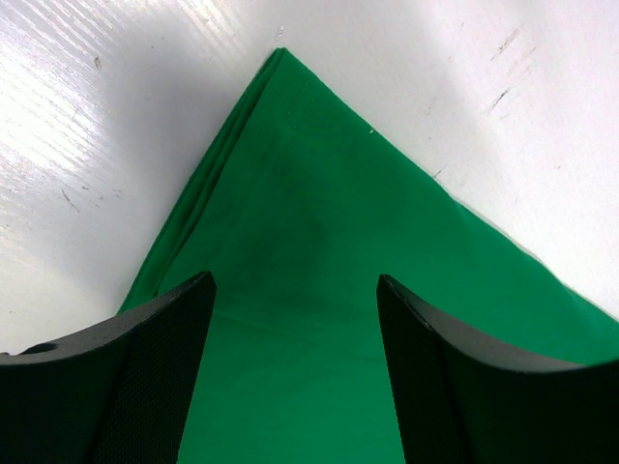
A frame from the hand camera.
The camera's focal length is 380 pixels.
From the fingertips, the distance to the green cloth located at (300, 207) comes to 5.4 cm.
